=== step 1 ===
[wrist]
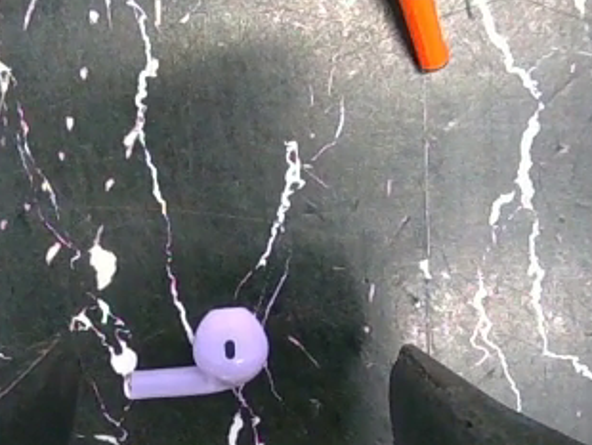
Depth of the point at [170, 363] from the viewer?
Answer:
16.3 cm
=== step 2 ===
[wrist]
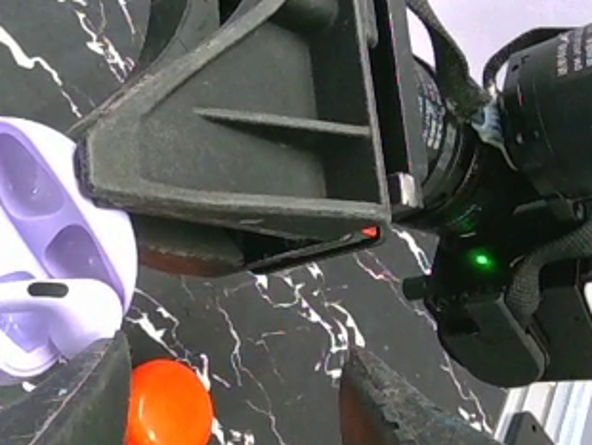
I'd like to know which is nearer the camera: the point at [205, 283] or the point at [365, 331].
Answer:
the point at [205, 283]
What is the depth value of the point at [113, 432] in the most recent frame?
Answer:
12.9 cm
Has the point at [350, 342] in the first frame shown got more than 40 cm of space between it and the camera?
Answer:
no
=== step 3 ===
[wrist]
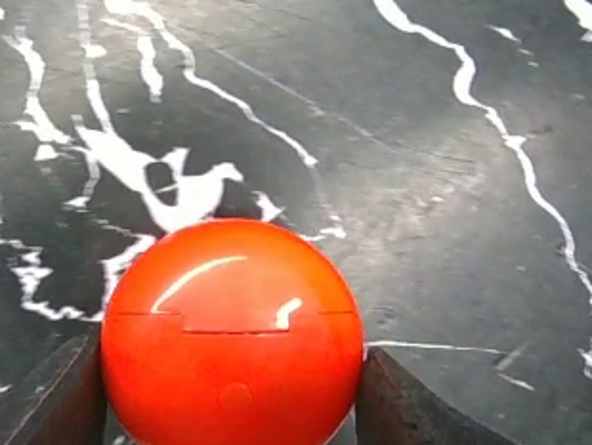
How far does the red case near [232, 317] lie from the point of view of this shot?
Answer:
12.8 cm
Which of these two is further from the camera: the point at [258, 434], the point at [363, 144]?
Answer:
the point at [363, 144]
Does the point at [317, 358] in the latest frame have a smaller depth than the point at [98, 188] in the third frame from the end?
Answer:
yes
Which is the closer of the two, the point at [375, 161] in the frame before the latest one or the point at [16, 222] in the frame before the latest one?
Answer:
the point at [16, 222] in the frame before the latest one
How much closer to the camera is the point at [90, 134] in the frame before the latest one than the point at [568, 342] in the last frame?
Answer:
2.9 cm
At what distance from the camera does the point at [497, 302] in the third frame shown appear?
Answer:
17.0 cm
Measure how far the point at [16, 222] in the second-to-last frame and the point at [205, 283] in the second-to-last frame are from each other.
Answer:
24.9 cm
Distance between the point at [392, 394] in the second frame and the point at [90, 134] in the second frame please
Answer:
7.8 cm
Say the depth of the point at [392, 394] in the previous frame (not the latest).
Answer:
11.0 cm
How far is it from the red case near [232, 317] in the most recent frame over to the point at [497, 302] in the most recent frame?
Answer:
7.0 cm
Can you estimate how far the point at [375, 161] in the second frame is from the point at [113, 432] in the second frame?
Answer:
9.8 cm
